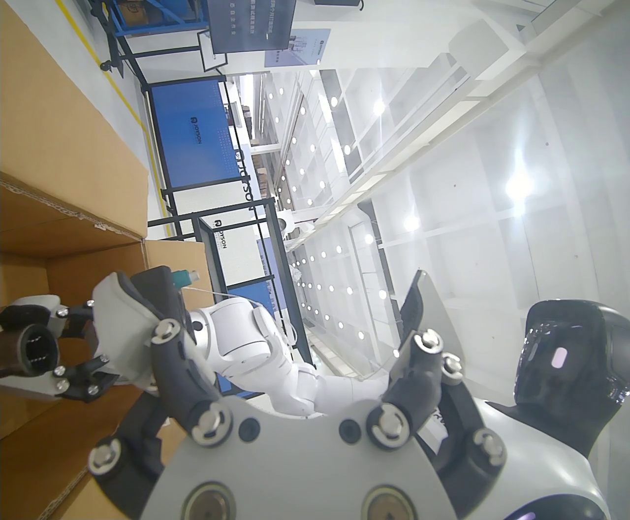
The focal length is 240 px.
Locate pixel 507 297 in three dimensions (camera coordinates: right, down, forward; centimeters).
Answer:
(323.8, 51.2, 353.5)

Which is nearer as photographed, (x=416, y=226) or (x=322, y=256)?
(x=416, y=226)

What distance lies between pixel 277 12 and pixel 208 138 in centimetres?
168.2

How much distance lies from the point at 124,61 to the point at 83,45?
3.494 ft

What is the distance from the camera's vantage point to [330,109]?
15.688 ft

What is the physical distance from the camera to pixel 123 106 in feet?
7.719

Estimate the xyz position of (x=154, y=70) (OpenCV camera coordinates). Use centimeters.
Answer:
(-192.4, -254.0, 289.4)

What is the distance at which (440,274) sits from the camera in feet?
14.149

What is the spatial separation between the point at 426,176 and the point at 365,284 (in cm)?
269.9

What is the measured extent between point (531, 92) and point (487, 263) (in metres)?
2.394

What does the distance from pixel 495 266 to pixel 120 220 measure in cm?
466.9

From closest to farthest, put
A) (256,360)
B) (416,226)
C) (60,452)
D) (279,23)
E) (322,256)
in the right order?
(60,452)
(256,360)
(279,23)
(416,226)
(322,256)

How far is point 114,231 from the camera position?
0.308 m

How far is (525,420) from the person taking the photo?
34.1cm

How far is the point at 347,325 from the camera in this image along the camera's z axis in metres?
6.461

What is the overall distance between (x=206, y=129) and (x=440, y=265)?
4.448 m

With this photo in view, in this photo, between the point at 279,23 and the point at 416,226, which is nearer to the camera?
the point at 279,23

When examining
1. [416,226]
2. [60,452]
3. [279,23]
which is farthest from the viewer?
[416,226]

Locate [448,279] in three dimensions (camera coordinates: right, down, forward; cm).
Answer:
(269.0, 27.4, 421.9)

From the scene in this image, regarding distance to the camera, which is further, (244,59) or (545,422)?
(244,59)

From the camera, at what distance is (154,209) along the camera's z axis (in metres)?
2.691

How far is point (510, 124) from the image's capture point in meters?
3.009

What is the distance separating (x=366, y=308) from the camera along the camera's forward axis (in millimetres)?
5844
